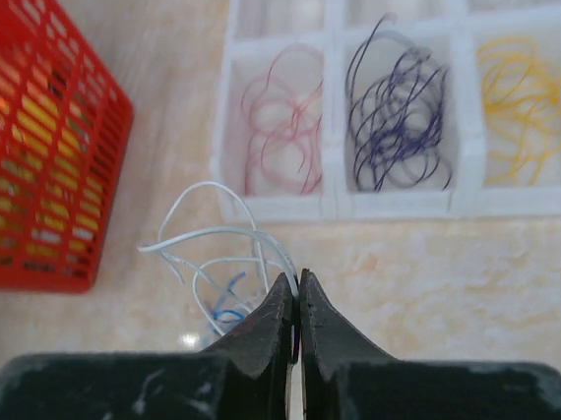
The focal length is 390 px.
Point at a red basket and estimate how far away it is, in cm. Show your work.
Location: (62, 110)
Opposite edges: (62, 11), (62, 291)
Size in the image = 291 - 11 = 280 px
Real size ~ 27.8 cm
Depth = focal length * real size / size in the image = 390 * 27.8 / 280 = 38.7 cm
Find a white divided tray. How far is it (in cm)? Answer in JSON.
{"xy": [451, 22], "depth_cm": 37.1}
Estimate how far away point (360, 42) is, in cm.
38.4
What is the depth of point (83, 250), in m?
0.419
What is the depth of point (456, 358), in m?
0.350
